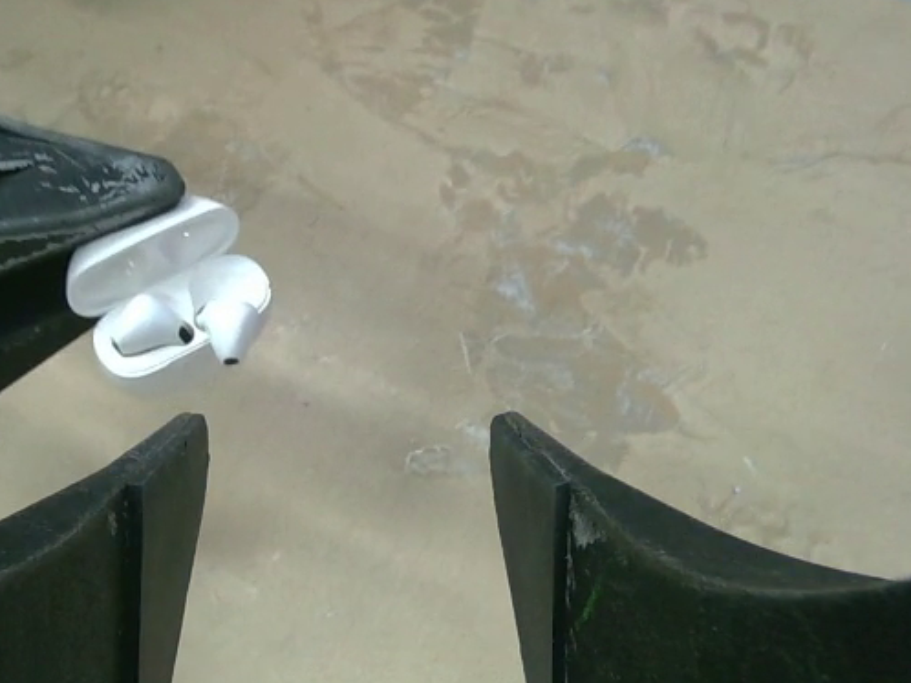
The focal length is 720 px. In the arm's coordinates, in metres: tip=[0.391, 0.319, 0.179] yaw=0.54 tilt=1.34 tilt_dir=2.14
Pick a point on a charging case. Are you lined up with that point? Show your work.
Charging case: at (149, 260)
Where the gripper would land if lowered straight down: (410, 557)
Gap right in the image ≈ -0.050 m
Gap up in the image ≈ 0.046 m
Image right, in the arm's axes = (cos(yaw), sin(yaw)) = (cos(0.54), sin(0.54)) = (0.858, 0.514)
Image up, in the arm's axes = (-sin(yaw), cos(yaw)) = (-0.514, 0.858)
Move = gap right × image right + gap up × image up = -0.050 × (0.858, 0.514) + 0.046 × (-0.514, 0.858) = (-0.067, 0.014) m
Target = tip + move = (0.391, 0.319) + (-0.067, 0.014) = (0.324, 0.333) m
Distance to move = √((-0.067)² + 0.014²) = 0.068 m
Lined up (within 0.02 m)? 0.068 ≥ 0.02, so no
